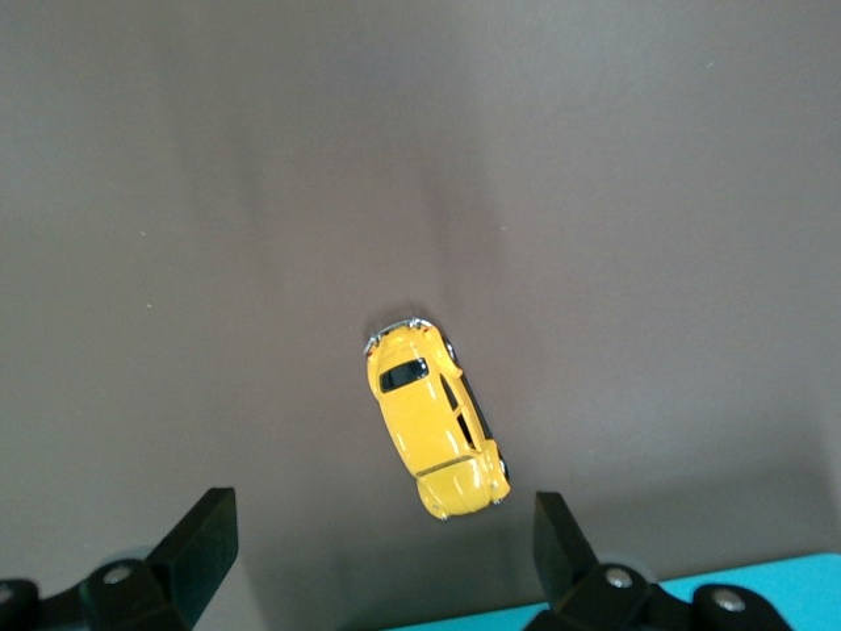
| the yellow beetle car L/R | right |
